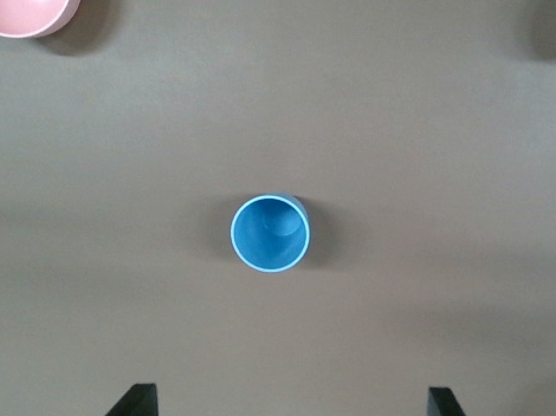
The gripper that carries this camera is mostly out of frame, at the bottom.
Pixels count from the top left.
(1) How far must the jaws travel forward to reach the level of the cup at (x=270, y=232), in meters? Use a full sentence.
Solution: Moving straight along its axis, the tool tip reaches the level of the cup at (x=270, y=232) after 0.406 m.
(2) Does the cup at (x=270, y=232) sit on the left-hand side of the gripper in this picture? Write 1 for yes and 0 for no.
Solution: 1
